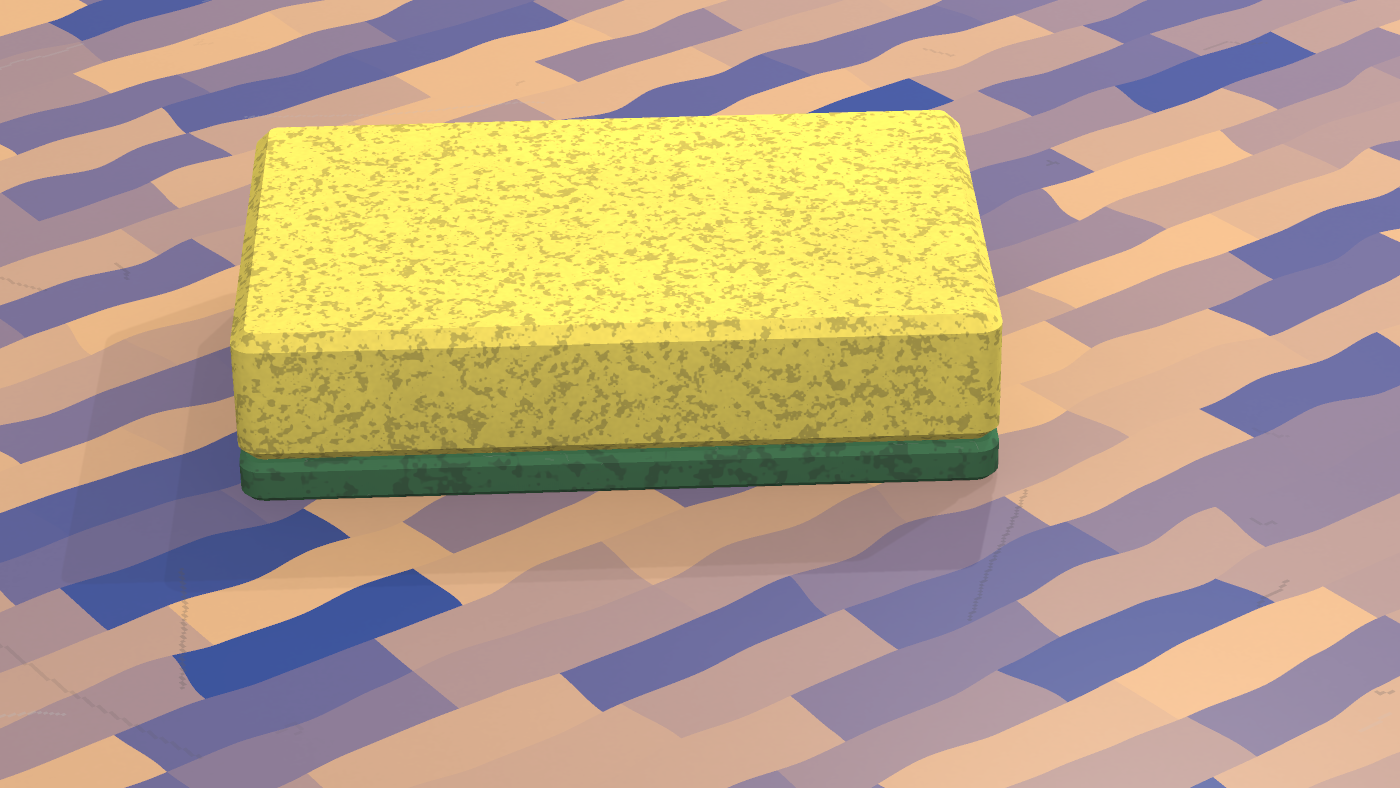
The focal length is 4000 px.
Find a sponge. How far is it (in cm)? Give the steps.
Position in the image: (614, 307)
Edge pixels: (233, 315), (995, 293)
Span in the image = √((995 - 233)² + (315 - 293)²) = 762 px
Actual span ≈ 10.3 cm
Distance = focal length · actual span / span in the image = 4000 · 10.3 / 762 = 54.1 cm
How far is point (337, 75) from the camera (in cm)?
66.7
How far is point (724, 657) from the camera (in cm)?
51.2
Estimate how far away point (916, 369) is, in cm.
54.0
